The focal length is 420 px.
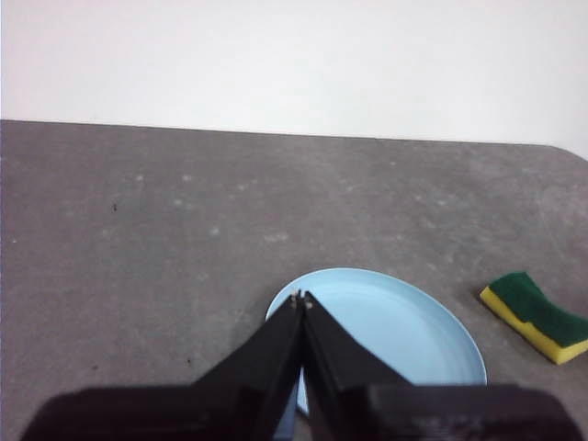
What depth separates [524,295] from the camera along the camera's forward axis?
0.461 meters

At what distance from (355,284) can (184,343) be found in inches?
7.48

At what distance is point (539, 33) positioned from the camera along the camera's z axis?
0.851 m

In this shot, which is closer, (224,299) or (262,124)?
(224,299)

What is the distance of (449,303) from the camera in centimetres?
48.6

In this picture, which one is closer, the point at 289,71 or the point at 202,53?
the point at 202,53

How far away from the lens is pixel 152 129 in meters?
0.767

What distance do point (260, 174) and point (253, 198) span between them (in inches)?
3.29

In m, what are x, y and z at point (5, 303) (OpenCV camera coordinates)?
(-0.268, 0.075, 0.379)

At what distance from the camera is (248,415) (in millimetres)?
62

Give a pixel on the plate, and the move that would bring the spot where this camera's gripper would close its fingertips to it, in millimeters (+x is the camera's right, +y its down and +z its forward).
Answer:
[395, 322], offset (99, 78, 303)

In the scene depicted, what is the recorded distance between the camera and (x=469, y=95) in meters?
0.896

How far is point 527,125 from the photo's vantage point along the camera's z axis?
98.4 centimetres

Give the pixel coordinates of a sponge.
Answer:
[537, 315]

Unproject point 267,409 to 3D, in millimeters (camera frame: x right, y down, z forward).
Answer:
(-6, 35, 77)

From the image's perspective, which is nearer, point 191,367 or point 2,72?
point 191,367

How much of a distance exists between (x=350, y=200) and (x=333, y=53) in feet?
0.982

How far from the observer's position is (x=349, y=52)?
77.9 cm

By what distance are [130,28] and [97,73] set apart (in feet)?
0.312
